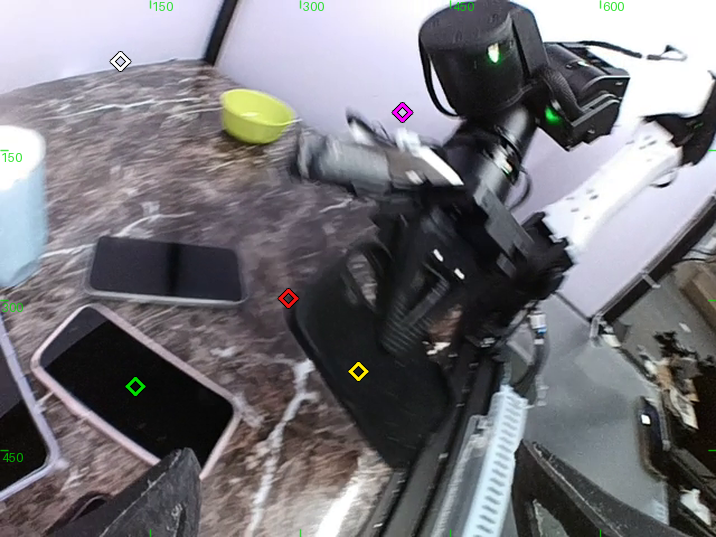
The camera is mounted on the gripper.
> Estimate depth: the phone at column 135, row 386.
About 23.4 centimeters.
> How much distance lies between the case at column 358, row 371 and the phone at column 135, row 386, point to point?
About 15.8 centimeters.
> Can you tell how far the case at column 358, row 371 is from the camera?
About 22.0 centimeters.
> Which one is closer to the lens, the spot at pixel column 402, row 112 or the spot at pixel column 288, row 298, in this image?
The spot at pixel column 288, row 298.
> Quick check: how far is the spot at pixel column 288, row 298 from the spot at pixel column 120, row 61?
About 60.7 centimeters.
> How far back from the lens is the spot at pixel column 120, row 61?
About 57.4 centimeters.
